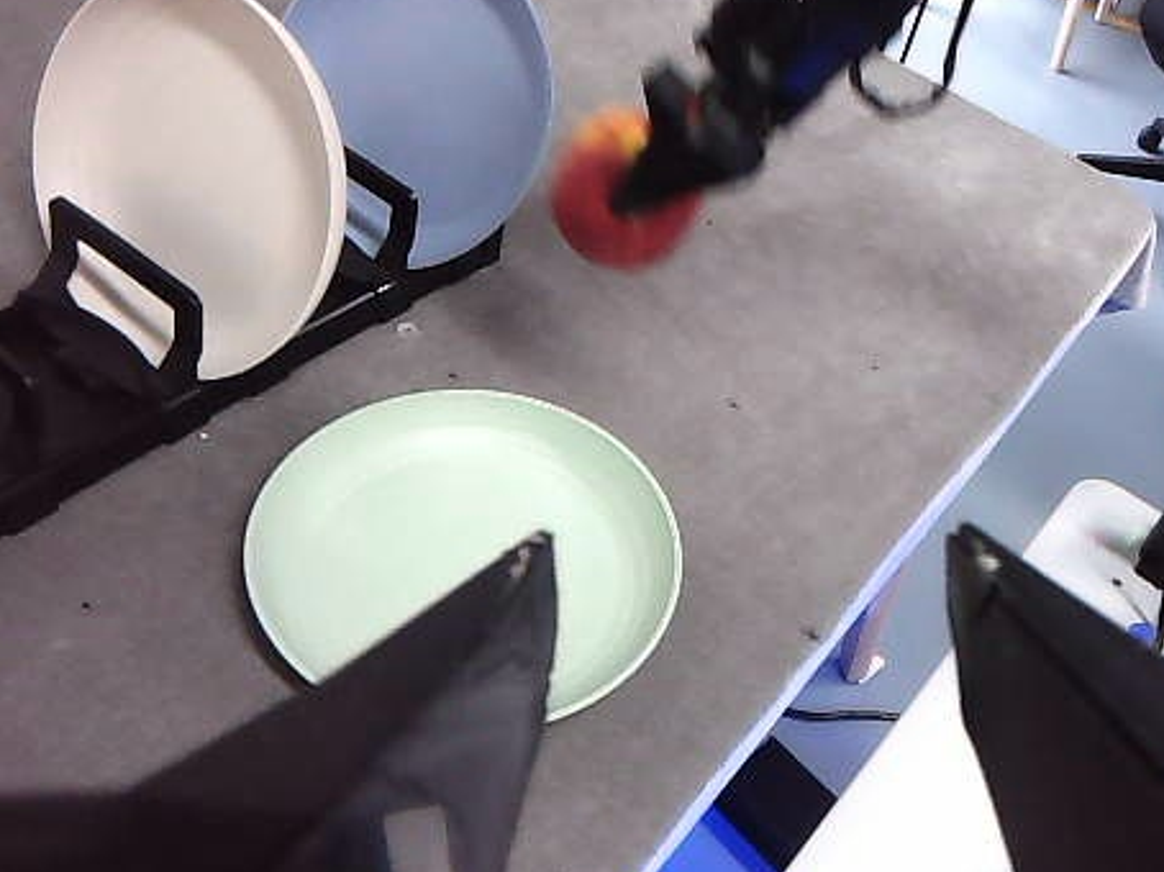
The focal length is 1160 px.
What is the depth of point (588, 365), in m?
0.699
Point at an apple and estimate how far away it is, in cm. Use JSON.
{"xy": [596, 162], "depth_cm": 55.8}
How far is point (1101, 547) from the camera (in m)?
0.687
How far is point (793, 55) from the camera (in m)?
0.473
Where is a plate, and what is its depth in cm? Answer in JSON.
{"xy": [408, 496], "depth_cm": 59.1}
